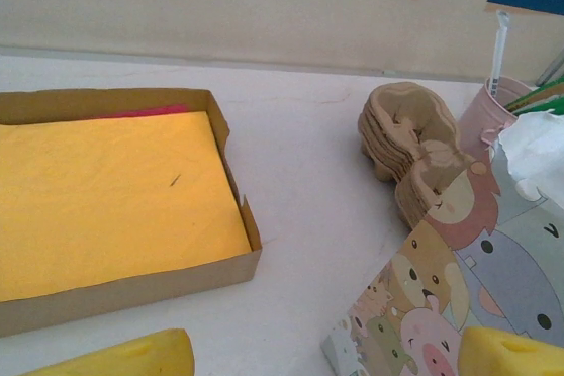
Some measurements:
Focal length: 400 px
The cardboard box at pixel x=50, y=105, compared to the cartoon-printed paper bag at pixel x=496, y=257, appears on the left side in the image.
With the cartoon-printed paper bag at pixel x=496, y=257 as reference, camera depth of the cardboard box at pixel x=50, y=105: farther.
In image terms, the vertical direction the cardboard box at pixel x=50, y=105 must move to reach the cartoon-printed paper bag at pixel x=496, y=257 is down.
